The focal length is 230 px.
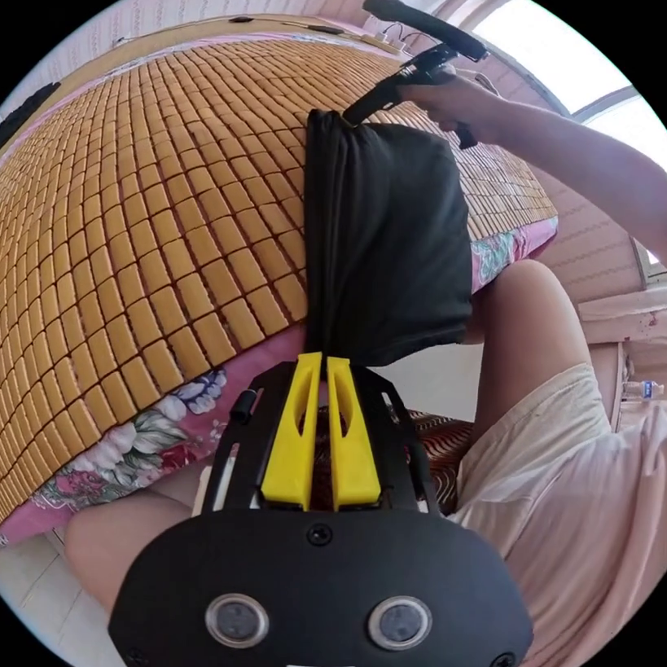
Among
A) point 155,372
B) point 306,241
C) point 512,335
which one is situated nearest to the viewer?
point 155,372

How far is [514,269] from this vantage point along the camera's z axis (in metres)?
0.346

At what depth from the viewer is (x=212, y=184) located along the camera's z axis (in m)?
0.189

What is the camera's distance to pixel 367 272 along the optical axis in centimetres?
21.9

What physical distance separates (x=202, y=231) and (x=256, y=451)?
19.8 cm

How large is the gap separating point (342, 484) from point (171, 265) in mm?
209

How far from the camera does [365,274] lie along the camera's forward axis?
218 mm

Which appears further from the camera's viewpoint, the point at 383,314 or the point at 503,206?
the point at 503,206

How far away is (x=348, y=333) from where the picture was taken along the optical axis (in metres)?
0.207

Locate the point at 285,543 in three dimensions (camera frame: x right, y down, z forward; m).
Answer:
(-0.011, 0.049, 0.038)

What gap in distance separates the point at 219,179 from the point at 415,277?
0.764 ft

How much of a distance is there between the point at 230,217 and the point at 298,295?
0.335 feet

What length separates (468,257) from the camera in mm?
276

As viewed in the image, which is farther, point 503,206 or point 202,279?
point 503,206

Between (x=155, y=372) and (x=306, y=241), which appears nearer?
(x=155, y=372)

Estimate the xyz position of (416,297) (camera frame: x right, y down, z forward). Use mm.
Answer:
(88, -39, 233)

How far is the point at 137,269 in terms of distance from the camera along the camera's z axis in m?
0.156

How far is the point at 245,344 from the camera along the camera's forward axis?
17.7 centimetres

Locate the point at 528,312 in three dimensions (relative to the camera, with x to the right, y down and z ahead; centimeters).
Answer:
(30.5, -4.0, 28.1)

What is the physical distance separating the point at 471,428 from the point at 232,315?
40.8cm

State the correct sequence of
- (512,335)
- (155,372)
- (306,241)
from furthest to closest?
(512,335), (306,241), (155,372)

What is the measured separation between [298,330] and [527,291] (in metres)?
0.372

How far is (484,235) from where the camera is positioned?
324 millimetres
